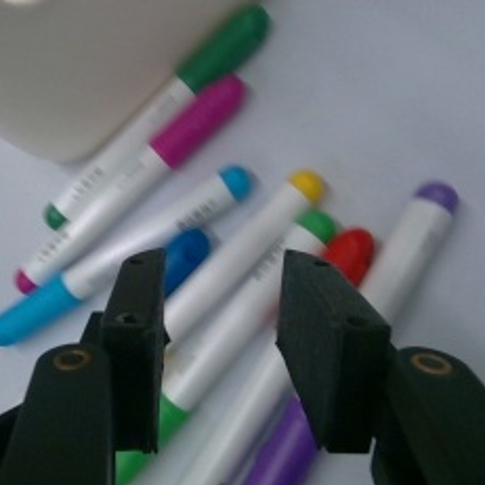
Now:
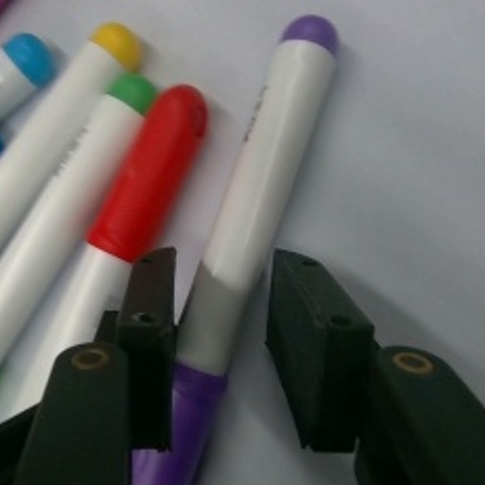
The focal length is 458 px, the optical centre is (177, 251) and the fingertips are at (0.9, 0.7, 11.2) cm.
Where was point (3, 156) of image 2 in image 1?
[214, 256]
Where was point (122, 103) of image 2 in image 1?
[309, 233]
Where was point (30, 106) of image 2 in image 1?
[230, 215]
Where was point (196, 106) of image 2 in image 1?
[366, 243]
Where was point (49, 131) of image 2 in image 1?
[251, 244]
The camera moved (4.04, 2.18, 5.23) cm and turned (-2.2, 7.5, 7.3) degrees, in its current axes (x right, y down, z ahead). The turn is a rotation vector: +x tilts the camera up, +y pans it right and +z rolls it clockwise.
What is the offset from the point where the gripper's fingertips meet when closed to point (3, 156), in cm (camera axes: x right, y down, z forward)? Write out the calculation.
Same point in image 1: (214, 256)
Lens distortion: small
Without the rotation = (214, 256) rotated by (2.2, -7.5, -7.3) degrees = (153, 238)
Shift in x = 153 - 3 = 150 px
Pixels from centre = 153 - 177 = -24 px
Depth = (focal length · move right - pixels from centre · move ahead) / shift = (458 · 4.04 - (-24) · 5.23) / 150 = (1850.32 - (-125.52)) / 150 = 1975.84 / 150 = 13.2 cm
Right of the camera = (x - centre x) · depth / focal length = (3 - 177) · 13.2 / 458 = -5.0 cm
Down from the camera = (y - centre y) · depth / focal length = (156 - 251) · 13.2 / 458 = -2.7 cm
From the fingertips = (right, down, depth) - fingertips = (-5.0, -2.7, 13.2) - (0.9, 0.7, 11.2) = (-5.9, -3.4, 2.0) cm
If I closed now, would that point be between the fingertips? no
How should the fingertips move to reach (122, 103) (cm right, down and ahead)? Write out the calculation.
Same point in image 1: (309, 233)
Lens distortion: small
Without the rotation = (309, 233) rotated by (2.2, -7.5, -7.3) degrees = (242, 204)
Shift in x = 242 - 122 = 120 px
Pixels from centre = 242 - 177 = 65 px
Depth = (focal length · move right - pixels from centre · move ahead) / shift = (458 · 4.04 - 65 · 5.23) / 120 = (1850.32 - 339.95) / 120 = 1510.37 / 120 = 12.6 cm
Right of the camera = (x - centre x) · depth / focal length = (122 - 177) · 12.6 / 458 = -1.5 cm
Down from the camera = (y - centre y) · depth / focal length = (103 - 251) · 12.6 / 458 = -4.1 cm
From the fingertips = (right, down, depth) - fingertips = (-1.5, -4.1, 12.6) - (0.9, 0.7, 11.2) = (-2.4, -4.8, 1.4) cm
If I closed now, would that point be between the fingertips? no
